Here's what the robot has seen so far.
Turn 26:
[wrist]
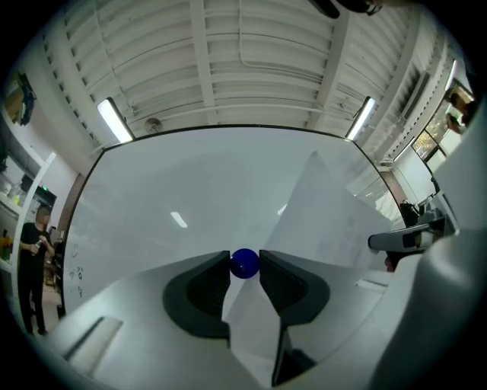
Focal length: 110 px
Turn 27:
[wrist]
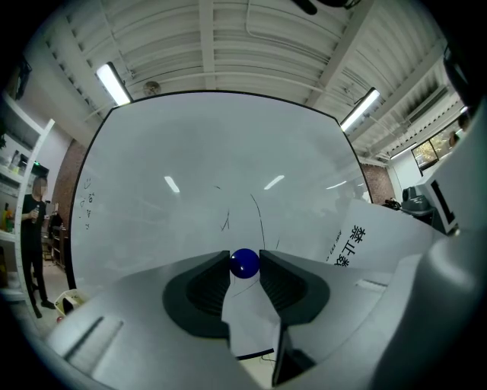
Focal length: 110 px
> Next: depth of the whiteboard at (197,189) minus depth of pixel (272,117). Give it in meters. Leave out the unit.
-0.116
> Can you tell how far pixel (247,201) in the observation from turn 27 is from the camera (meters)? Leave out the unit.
0.247
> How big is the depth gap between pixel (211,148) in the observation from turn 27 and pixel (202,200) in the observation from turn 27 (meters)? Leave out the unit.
0.039
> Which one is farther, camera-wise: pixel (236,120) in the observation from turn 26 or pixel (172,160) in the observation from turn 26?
pixel (236,120) in the observation from turn 26
